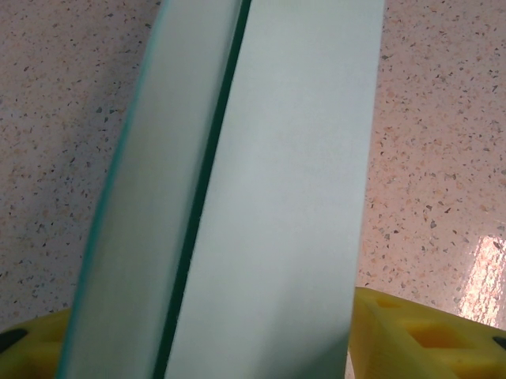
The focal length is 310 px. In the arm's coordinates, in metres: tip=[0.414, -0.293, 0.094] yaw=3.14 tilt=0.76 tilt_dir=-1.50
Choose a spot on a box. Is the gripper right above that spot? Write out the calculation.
Box: at (285, 197)
Where the gripper would land: (257, 302)
Error right in the picture ~ 0.008 m
Error up in the picture ~ 0.026 m
Picture right, in the arm's axes = (cos(yaw), sin(yaw)) = (cos(3.14), sin(3.14)) = (-1.000, 0.002)
Picture up, in the arm's axes = (-sin(yaw), cos(yaw)) = (-0.002, -1.000)
Move = error right * picture right + error up * picture up = 0.008 * (-1.000, 0.002) + 0.026 * (-0.002, -1.000) = (-0.008, -0.026) m
Goal = tip + move = (0.414, -0.293) + (-0.008, -0.026) = (0.406, -0.319) m
Distance to move = sqrt((-0.008)**2 + (-0.026)**2) = 0.027 m
Lined up (within 0.02 m)? 0.027 >= 0.02, so no
